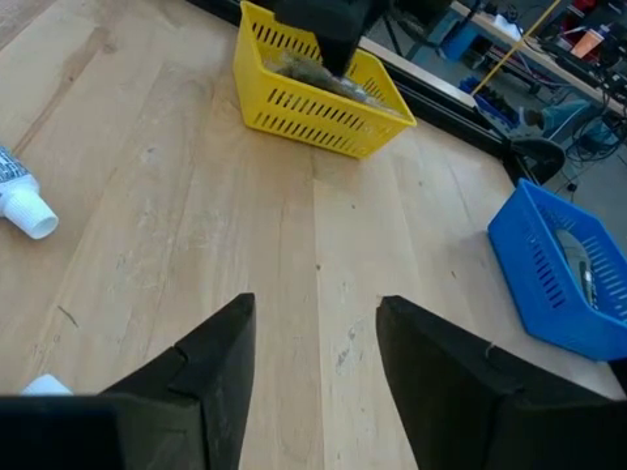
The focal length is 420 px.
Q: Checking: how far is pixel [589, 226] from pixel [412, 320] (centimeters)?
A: around 43.7 cm
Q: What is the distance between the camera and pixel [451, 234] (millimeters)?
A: around 404 mm
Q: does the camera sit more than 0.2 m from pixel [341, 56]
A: yep
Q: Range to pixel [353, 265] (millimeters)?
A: around 305 mm
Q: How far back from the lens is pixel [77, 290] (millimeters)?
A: around 190 mm
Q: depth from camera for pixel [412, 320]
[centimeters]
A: around 8.9 cm
